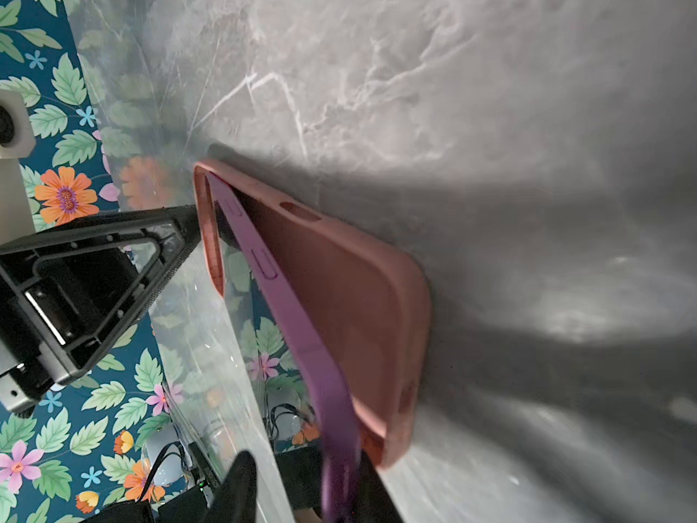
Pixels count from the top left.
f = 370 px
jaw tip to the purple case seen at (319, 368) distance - 0.04m
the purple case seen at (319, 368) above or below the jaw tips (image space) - above
